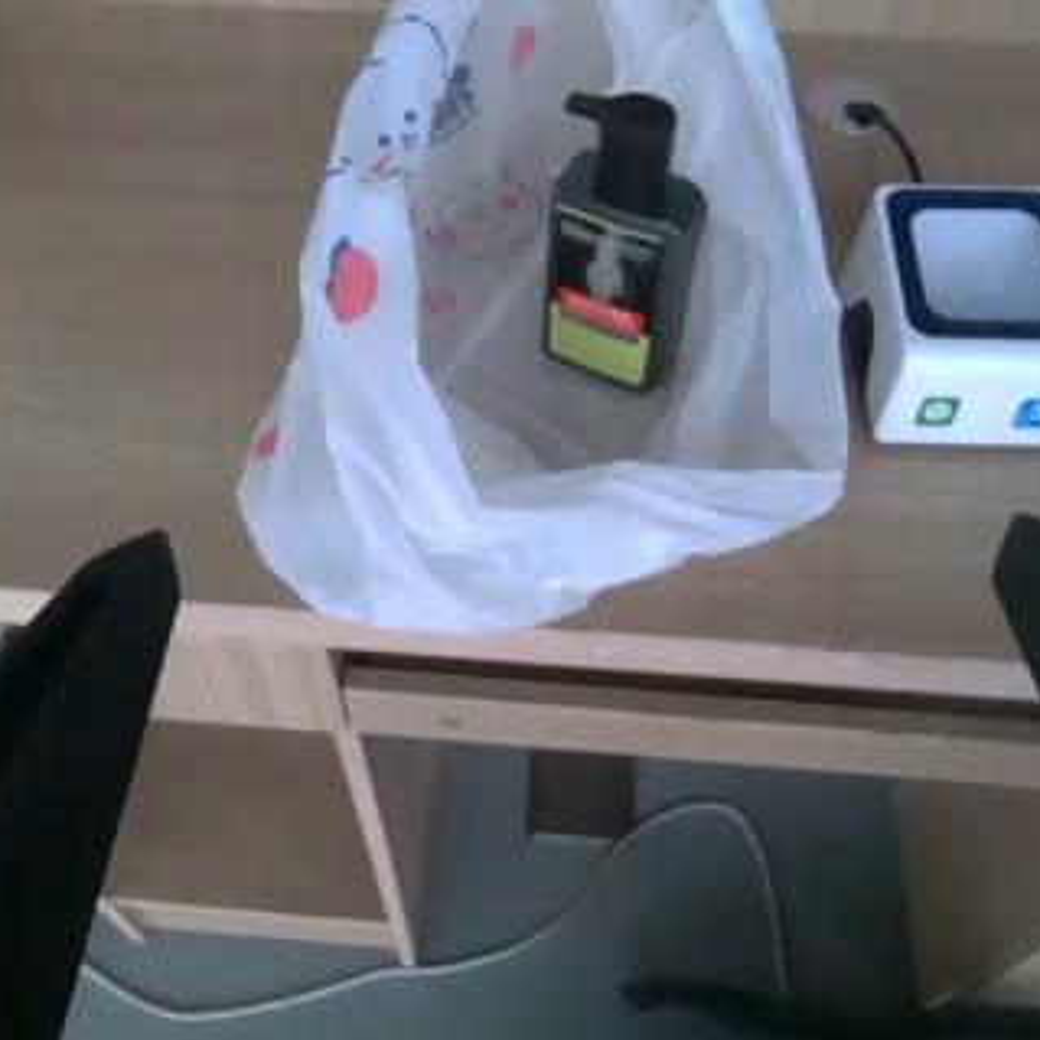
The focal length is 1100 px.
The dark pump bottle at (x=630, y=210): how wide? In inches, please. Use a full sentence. For the dark pump bottle at (x=630, y=210), the width is 2.5 inches.
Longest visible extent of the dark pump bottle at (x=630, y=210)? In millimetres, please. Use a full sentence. The longest visible dimension of the dark pump bottle at (x=630, y=210) is 130 millimetres.
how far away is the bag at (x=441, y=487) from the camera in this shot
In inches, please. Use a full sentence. The bag at (x=441, y=487) lies at roughly 14.4 inches from the camera.
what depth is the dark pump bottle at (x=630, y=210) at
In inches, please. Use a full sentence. The dark pump bottle at (x=630, y=210) lies at roughly 17.9 inches from the camera.
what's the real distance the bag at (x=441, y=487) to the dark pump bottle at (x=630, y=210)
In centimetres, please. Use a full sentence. The 3D distance between the bag at (x=441, y=487) and the dark pump bottle at (x=630, y=210) comes to 17.2 centimetres.
